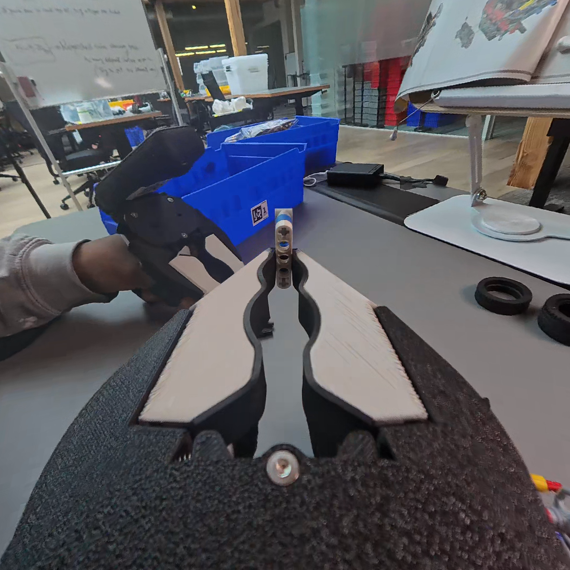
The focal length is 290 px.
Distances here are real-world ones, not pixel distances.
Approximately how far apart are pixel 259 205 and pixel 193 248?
18.6 cm

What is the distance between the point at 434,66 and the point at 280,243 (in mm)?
372

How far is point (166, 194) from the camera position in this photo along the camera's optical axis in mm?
283

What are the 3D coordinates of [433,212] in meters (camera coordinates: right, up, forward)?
(0.230, 0.114, 0.447)

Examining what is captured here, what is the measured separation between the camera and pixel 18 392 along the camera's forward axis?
0.263 meters

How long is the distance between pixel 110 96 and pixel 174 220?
2407 mm

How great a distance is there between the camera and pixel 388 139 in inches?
160.24

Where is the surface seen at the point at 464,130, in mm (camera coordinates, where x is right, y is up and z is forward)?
(2375, 2052, 3789)

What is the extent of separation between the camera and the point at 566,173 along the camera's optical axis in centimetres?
229.1

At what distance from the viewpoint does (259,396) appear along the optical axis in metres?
0.077

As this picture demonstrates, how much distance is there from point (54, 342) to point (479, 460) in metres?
0.383

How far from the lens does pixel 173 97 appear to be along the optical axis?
2.149m

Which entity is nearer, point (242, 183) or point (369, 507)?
point (369, 507)

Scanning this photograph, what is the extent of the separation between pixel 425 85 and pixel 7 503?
0.547 meters

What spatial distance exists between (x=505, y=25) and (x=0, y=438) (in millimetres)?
573

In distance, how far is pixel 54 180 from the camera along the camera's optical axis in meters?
4.016

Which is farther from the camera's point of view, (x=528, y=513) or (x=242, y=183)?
(x=242, y=183)

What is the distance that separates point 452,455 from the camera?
58 mm

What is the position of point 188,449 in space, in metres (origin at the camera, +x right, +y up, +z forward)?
(-0.020, -0.034, 0.061)

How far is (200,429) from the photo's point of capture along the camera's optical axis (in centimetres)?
6.3
